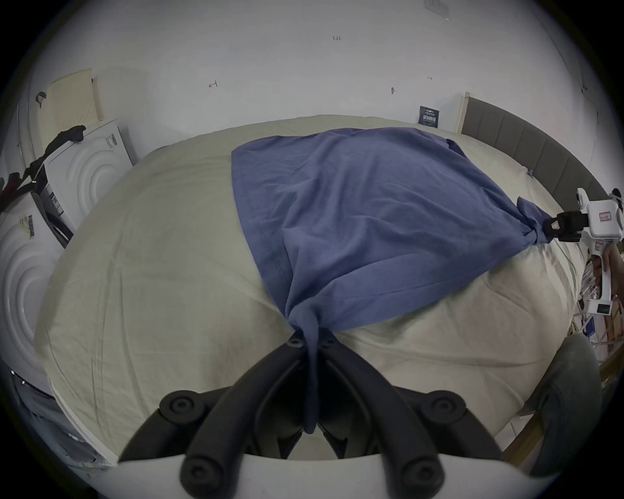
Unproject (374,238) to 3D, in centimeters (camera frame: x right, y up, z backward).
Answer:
(6.3, 1.2, -17.9)

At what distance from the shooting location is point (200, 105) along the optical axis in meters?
0.654

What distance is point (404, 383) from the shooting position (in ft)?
0.324

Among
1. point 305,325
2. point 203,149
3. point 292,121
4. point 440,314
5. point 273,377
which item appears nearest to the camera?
point 273,377

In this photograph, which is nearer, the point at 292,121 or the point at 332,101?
the point at 292,121

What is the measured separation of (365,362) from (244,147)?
0.465 m

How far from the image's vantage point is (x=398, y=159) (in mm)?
306

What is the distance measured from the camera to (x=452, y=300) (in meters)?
0.137

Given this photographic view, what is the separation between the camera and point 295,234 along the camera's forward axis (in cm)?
18.4

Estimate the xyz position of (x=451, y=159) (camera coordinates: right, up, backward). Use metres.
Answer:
(0.334, 0.219, -0.325)

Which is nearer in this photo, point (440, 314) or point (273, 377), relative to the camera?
point (273, 377)

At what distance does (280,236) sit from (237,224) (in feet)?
0.211

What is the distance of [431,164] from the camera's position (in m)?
0.314

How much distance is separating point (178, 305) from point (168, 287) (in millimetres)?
30

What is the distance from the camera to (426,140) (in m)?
0.351

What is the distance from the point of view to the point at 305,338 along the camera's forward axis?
0.314 feet

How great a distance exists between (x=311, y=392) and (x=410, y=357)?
0.079m

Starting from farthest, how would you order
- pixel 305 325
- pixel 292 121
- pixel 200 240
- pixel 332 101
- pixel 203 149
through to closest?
pixel 332 101, pixel 292 121, pixel 203 149, pixel 200 240, pixel 305 325

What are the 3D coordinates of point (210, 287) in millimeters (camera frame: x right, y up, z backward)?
(-97, -35, -157)

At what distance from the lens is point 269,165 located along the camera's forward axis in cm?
31.3

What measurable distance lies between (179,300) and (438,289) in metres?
0.243

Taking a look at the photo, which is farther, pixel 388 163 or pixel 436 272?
pixel 388 163

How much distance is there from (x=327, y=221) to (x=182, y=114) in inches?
43.75
